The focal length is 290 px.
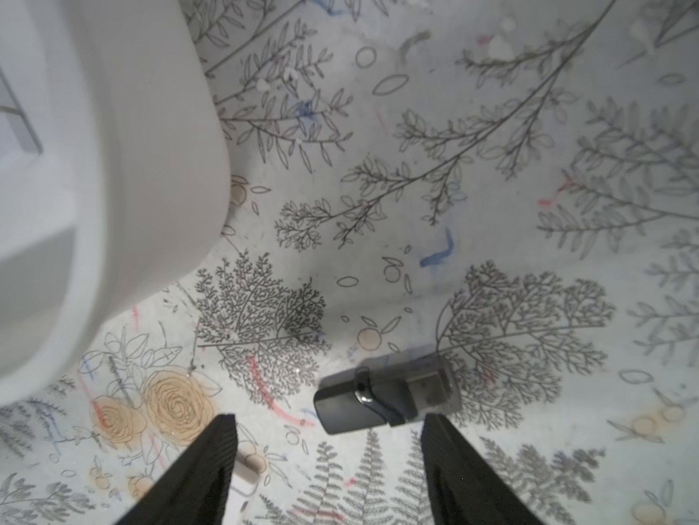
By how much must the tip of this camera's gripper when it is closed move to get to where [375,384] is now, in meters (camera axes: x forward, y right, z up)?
(0.014, 0.016, 0.009)

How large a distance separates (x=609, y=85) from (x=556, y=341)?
0.242 feet

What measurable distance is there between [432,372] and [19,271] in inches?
7.43

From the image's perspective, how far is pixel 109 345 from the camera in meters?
0.132

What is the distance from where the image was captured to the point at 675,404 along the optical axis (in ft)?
0.343

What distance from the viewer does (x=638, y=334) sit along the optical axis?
0.333ft

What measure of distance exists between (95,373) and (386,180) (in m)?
0.163

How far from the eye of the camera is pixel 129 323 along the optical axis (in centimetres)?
12.8

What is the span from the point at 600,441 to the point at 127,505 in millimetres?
224

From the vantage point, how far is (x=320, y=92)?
0.098 metres

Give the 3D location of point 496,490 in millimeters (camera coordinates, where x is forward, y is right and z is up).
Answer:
(66, 32, -46)

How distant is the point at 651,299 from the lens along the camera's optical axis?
0.099m

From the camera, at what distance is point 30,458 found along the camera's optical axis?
15.7 centimetres

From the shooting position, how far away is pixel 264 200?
0.108 metres

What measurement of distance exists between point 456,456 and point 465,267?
5.3 centimetres

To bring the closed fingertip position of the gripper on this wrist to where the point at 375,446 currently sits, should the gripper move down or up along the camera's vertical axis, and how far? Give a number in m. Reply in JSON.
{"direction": "down", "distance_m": 0.021}

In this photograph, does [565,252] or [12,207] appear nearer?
[565,252]

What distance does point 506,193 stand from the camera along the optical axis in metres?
0.098

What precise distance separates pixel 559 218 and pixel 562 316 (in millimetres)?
31

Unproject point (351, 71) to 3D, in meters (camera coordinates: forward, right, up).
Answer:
(0.096, 0.000, 0.058)

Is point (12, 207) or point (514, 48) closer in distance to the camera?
point (514, 48)

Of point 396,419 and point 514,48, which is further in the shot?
point 396,419

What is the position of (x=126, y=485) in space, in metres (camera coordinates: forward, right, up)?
(0.149, -0.120, -0.112)

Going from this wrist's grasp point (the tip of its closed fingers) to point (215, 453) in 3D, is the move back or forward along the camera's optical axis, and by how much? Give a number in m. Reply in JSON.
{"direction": "back", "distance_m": 0.018}

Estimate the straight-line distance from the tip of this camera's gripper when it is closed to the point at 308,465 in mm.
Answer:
51
